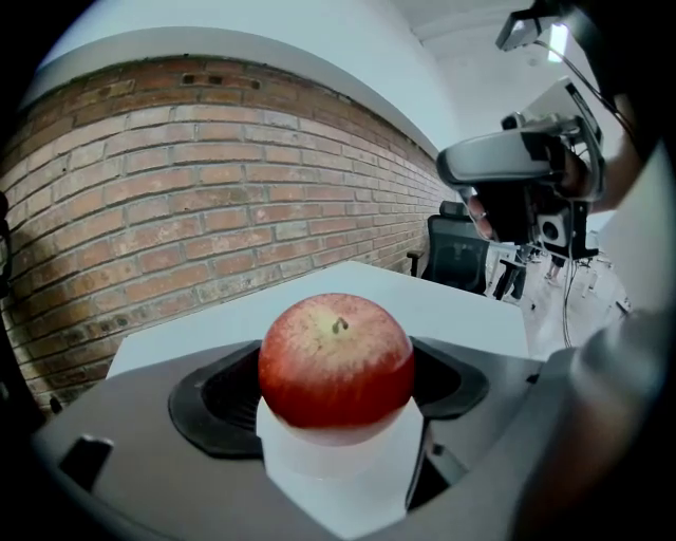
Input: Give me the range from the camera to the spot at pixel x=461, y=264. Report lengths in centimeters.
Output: Close to 101.6 centimeters.
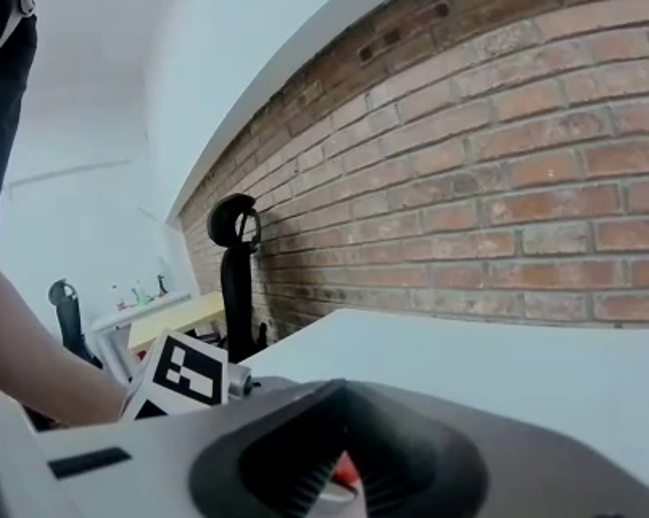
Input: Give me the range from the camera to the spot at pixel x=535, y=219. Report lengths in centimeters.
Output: Close to 30.1 centimeters.
